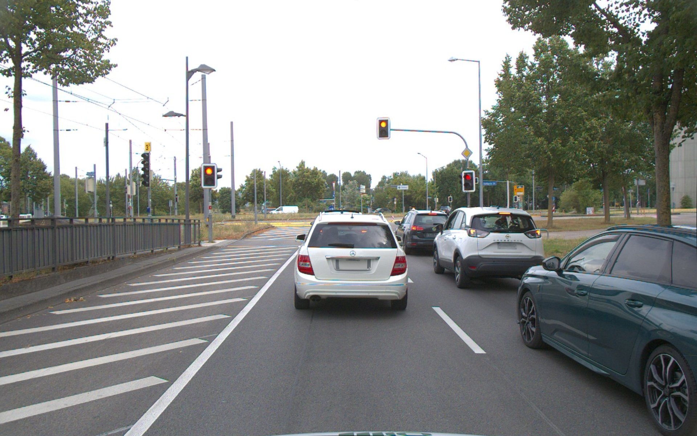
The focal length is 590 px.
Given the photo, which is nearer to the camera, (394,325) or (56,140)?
(394,325)

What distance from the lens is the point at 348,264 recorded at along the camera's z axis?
27.2ft

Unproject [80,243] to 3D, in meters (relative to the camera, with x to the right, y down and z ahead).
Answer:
(-5.47, 0.55, 11.71)

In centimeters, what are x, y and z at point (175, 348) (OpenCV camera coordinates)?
(-198, 142, 650)

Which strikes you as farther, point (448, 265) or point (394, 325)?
point (448, 265)

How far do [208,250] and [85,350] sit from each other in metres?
13.7

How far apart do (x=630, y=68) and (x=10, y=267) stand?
37.5 ft

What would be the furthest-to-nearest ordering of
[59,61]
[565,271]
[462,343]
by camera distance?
[59,61] > [462,343] > [565,271]

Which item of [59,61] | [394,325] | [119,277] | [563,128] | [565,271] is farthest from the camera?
[563,128]

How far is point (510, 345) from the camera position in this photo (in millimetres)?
6886

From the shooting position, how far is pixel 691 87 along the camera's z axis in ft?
37.0

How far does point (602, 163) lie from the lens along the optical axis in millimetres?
43052

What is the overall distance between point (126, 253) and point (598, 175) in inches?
1396

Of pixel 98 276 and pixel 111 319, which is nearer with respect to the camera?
pixel 111 319

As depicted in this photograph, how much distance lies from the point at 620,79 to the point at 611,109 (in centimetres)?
122

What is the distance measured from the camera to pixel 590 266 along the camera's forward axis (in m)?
5.68

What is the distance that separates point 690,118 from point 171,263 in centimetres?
1229

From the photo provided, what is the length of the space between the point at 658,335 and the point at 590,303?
107cm

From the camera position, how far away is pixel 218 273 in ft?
45.4

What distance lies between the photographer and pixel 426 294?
10844 mm

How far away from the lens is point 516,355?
6407 millimetres

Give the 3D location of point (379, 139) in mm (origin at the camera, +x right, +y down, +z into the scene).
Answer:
(1240, -3418, 28168)

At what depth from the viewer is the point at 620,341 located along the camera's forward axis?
16.0 feet
